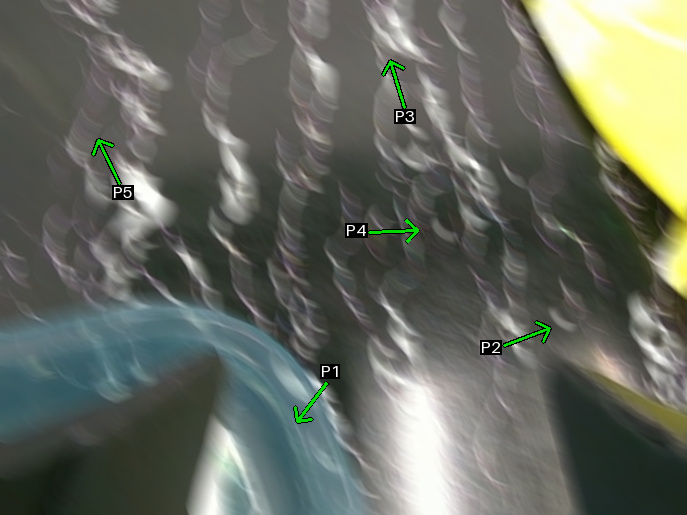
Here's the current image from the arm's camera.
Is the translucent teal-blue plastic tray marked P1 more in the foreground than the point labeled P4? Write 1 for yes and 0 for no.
1

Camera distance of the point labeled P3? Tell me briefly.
Somewhere near 0.364 metres.

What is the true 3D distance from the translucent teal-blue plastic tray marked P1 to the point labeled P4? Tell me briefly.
0.142 metres

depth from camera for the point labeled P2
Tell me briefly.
About 0.332 metres.

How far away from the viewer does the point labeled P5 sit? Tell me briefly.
Somewhere near 0.338 metres.

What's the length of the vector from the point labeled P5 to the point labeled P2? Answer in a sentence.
They're about 0.284 metres apart.

